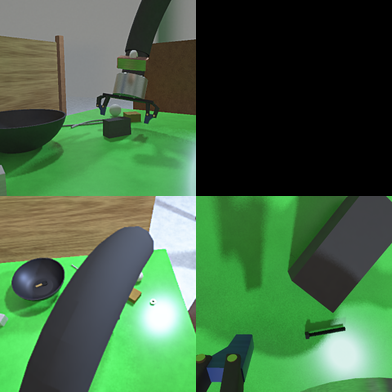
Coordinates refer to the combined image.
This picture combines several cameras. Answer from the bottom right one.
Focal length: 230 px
(1) How far apart are the spot at [196, 211] and the block at [347, 248] in real space, point to point?
(A) 3.4 in
(B) 5.6 in
Solution: (A)
(2) How far apart are the bolt at [323, 332] and the spot at [348, 198] in real space, point to point?
(A) 1.6 in
(B) 1.1 in
(C) 2.3 in
(D) 3.2 in
Solution: (D)
(3) How far apart are the spot at [220, 343] and the spot at [315, 210] in real space, point to point?
(A) 4.0 in
(B) 8.7 in
Solution: (A)
(4) How far apart are the spot at [265, 339] and the spot at [387, 343] in real space, point to point?
(A) 5.1 in
(B) 3.3 in
(C) 2.2 in
Solution: (B)
(5) does the bolt at [323, 332] sit further than 3.4 in away from the lens
(A) Yes
(B) No
Solution: (A)
(6) Quick one: depth of the block at [347, 248]?
(A) 7.2 in
(B) 4.1 in
(C) 2.3 in
Solution: (B)
(7) Distance of the spot at [315, 210] from the lens?
(A) 5.3 in
(B) 2.8 in
(C) 1.4 in
Solution: (A)
